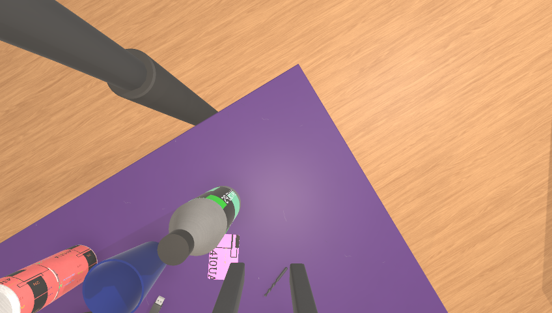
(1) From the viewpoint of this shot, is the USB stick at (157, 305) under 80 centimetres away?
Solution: yes
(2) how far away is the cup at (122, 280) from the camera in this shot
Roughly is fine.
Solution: roughly 34 centimetres
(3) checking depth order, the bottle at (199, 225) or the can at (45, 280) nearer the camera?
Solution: the bottle
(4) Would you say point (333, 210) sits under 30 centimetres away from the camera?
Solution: no
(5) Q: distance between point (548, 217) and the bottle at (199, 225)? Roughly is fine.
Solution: roughly 165 centimetres
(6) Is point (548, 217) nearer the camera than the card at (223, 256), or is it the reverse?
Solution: the card at (223, 256)
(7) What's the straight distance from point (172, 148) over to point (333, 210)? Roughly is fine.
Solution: roughly 32 centimetres
